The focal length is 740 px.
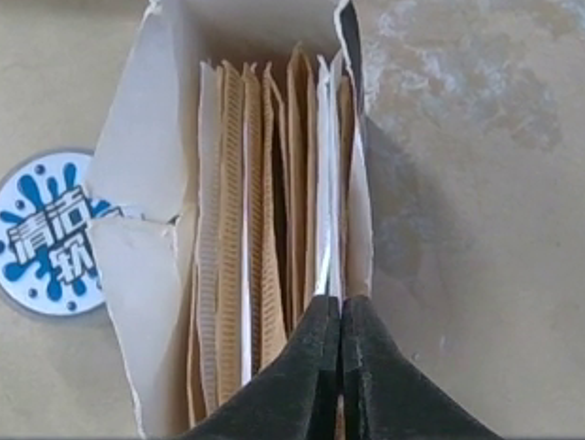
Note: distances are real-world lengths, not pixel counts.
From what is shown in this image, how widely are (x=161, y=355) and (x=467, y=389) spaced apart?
156 mm

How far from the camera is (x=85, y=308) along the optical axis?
265 millimetres

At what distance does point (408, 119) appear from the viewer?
0.33 m

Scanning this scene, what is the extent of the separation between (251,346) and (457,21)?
0.20 meters

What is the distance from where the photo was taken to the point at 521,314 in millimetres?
311

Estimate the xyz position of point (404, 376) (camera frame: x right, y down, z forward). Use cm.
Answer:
(1.5, 2.1, 9.9)

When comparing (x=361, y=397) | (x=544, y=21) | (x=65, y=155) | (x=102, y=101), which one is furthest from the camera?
(x=102, y=101)

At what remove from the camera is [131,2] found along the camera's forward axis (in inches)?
13.98

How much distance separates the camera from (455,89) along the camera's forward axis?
328 millimetres

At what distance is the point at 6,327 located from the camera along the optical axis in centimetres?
34.2

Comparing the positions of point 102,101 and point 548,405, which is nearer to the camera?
point 548,405

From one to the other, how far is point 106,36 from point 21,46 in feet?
0.14

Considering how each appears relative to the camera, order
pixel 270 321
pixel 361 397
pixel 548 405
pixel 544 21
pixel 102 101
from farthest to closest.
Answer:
1. pixel 102 101
2. pixel 544 21
3. pixel 548 405
4. pixel 270 321
5. pixel 361 397

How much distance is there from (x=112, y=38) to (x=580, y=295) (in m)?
0.24

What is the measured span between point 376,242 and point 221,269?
129 mm

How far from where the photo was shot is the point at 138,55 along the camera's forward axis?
0.21 metres

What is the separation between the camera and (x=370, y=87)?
334 mm

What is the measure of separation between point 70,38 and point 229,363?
0.22 m

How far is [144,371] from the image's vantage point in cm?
19.9

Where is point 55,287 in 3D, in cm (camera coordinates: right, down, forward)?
(-8.3, 2.4, 26.8)

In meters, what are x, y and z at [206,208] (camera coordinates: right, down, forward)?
(-0.024, -0.003, 0.217)

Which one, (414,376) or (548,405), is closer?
(414,376)

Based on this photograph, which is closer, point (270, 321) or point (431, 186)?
point (270, 321)
